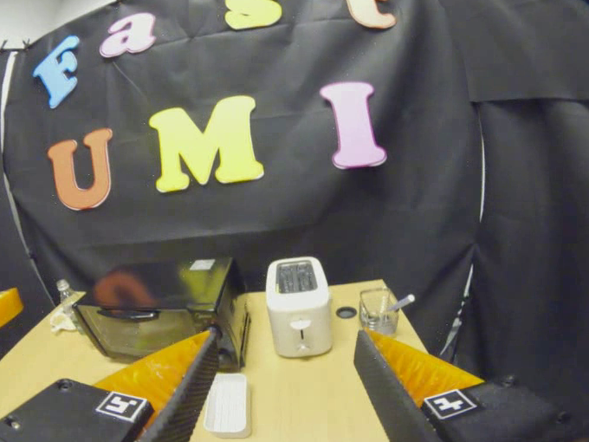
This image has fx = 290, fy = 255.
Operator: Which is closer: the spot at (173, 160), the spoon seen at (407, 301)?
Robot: spoon seen at (407, 301)
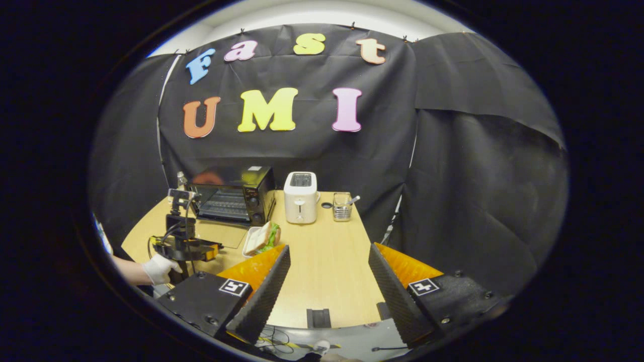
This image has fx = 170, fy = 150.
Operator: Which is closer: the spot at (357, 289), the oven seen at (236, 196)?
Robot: spot at (357, 289)
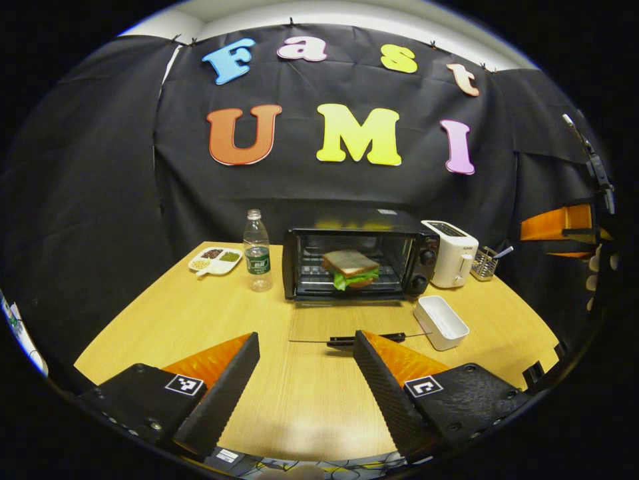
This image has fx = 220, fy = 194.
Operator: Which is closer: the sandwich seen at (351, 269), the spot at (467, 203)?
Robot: sandwich seen at (351, 269)
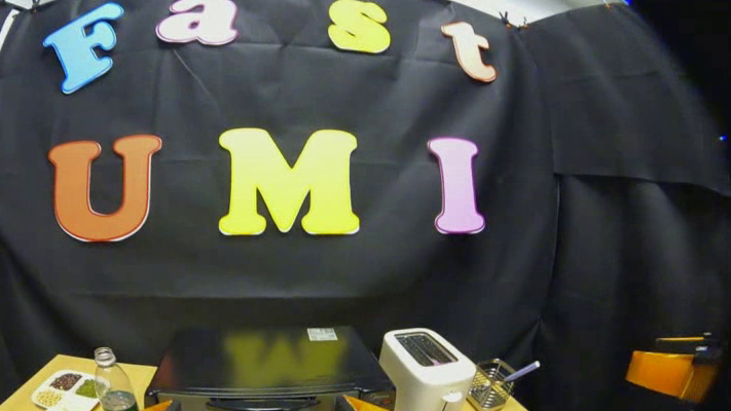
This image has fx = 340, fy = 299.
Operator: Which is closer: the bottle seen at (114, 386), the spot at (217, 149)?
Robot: bottle seen at (114, 386)
